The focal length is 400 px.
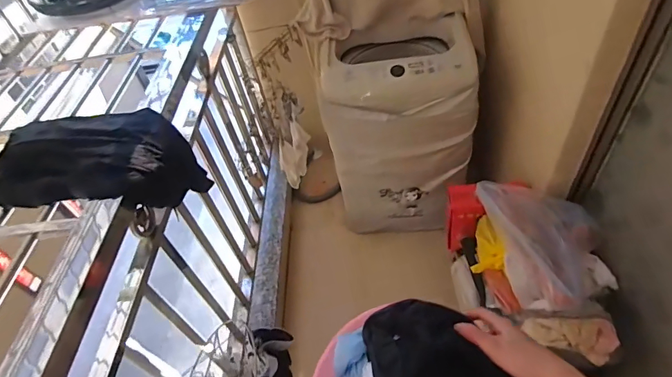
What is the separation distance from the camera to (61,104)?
1.138m

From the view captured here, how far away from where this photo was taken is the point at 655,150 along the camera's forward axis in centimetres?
89.9

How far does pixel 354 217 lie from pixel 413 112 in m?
0.645

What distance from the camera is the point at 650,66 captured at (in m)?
0.862

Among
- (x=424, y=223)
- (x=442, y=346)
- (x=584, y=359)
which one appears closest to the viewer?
(x=442, y=346)

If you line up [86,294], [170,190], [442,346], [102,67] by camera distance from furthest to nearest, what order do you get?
[102,67] > [170,190] > [86,294] > [442,346]

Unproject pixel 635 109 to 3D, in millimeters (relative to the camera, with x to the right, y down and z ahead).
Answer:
(691, -183, 934)

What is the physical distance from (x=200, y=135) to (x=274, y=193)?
72.6cm

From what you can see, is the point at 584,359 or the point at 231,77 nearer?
the point at 584,359

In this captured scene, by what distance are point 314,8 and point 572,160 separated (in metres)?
1.023

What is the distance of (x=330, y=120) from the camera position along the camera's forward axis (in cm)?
151.7

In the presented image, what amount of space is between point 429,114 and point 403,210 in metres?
0.510

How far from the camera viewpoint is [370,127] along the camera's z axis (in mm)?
1503

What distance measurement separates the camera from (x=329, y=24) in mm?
1540

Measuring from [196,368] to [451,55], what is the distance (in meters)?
1.196

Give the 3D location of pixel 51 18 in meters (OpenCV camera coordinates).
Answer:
(-1.053, -0.628, 1.495)

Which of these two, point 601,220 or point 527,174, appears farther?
point 527,174

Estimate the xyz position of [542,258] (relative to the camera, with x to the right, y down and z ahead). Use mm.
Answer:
(557, 189, 1090)

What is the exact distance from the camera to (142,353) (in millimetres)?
850

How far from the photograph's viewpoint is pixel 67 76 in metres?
1.188

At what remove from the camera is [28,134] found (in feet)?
2.882

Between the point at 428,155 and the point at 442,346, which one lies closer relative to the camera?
the point at 442,346

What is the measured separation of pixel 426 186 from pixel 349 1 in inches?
30.44
